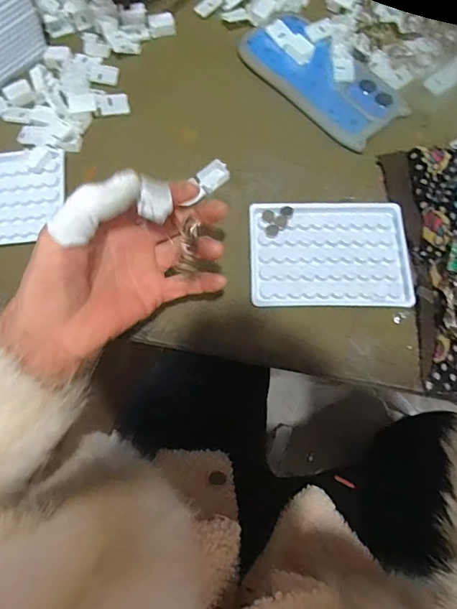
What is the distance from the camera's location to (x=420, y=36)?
0.452 m

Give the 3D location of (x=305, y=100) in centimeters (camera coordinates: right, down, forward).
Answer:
(7.5, -19.9, 42.0)

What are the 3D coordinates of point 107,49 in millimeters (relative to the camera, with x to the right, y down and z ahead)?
(-124, -261, 443)

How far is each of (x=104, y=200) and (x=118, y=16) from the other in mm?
315

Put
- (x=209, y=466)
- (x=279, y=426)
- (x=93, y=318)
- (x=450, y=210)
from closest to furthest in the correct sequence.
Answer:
(x=93, y=318), (x=450, y=210), (x=209, y=466), (x=279, y=426)

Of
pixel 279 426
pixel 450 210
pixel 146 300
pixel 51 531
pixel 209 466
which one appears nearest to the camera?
pixel 51 531

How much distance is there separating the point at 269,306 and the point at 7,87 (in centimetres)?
33.4

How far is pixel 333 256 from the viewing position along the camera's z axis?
36.5 centimetres

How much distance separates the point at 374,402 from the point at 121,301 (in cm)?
82.1

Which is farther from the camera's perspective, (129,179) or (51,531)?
(129,179)

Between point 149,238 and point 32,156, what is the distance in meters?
0.169

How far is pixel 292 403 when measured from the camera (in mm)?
993

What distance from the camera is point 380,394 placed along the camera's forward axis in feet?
3.213

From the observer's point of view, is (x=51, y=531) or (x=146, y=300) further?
(x=146, y=300)

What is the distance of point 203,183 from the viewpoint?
0.388 metres

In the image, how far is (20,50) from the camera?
421mm

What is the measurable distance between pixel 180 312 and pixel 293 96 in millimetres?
244

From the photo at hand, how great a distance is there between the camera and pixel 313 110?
0.416 meters

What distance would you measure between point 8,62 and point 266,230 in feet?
1.004

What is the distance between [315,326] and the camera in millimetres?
344

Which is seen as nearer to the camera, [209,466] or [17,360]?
[17,360]

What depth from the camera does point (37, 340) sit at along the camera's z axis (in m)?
0.255

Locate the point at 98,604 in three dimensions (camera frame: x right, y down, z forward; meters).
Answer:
(-0.056, 0.129, 0.185)
